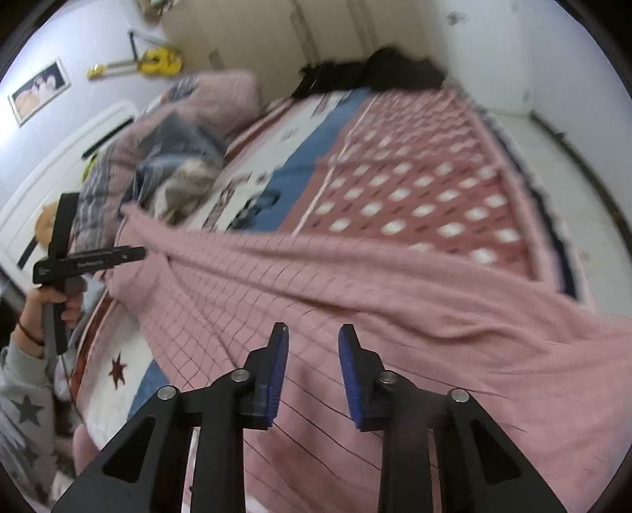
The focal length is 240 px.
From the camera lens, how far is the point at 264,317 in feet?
0.64

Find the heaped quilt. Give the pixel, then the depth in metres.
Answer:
[198,115], 0.657 metres

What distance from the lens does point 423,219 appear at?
22.6 cm

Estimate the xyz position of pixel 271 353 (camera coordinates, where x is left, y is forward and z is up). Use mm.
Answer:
(16, 94, -35)

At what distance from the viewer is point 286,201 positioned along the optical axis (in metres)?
0.34

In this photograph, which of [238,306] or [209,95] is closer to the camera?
[238,306]

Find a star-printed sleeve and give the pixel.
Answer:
(24,403)

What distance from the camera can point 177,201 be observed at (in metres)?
0.41

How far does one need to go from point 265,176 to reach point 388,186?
0.23 metres

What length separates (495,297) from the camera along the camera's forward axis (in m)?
0.14

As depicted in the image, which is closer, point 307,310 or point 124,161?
point 307,310

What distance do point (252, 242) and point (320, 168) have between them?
18.3 cm

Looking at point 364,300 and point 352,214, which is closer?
point 364,300

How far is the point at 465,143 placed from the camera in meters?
0.30

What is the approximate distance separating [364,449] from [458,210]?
0.763ft

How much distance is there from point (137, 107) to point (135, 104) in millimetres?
135

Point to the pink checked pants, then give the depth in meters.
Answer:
(356,292), 0.181 meters

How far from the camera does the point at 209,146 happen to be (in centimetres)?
51.3

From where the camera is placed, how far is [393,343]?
14.8 cm

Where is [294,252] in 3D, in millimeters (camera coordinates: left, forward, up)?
(15, 236, 16)
